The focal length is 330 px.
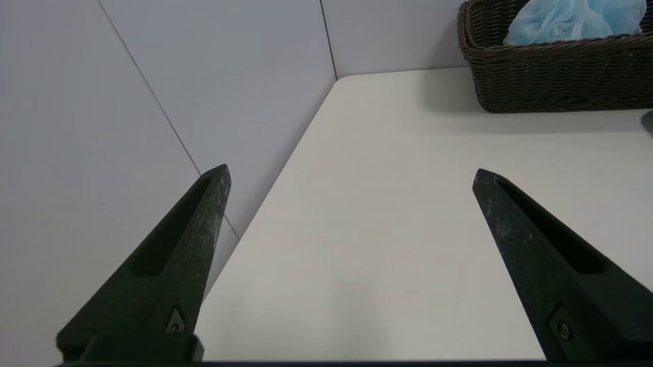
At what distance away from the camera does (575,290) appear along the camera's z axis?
0.071 m

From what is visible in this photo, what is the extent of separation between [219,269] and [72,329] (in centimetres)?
31.2

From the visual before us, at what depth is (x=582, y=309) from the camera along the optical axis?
6.9 centimetres

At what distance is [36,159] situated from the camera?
0.194m

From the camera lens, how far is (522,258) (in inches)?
3.61

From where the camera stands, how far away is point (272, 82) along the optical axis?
0.437m

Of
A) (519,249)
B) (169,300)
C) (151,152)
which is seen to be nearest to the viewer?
(169,300)

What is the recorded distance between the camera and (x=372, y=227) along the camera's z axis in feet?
1.118

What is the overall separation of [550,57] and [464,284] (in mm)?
264

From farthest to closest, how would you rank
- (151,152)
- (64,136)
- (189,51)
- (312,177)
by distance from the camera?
(312,177) > (189,51) > (151,152) > (64,136)

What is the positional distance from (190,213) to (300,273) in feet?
0.781

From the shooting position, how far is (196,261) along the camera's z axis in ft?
0.284

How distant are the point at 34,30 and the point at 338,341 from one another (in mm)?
287

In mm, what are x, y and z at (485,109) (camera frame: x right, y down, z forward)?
(220, -105, 450)

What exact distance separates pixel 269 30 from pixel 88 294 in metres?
0.349

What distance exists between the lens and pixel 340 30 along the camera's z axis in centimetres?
59.0

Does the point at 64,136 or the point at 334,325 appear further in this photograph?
the point at 334,325

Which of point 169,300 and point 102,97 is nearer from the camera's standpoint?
point 169,300

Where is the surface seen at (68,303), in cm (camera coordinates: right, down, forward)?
(-17.1, 7.8, 21.5)

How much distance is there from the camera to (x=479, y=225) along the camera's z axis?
312 millimetres

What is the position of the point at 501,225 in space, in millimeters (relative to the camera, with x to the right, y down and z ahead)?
(56, 13, 104)

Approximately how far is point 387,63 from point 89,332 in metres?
0.623
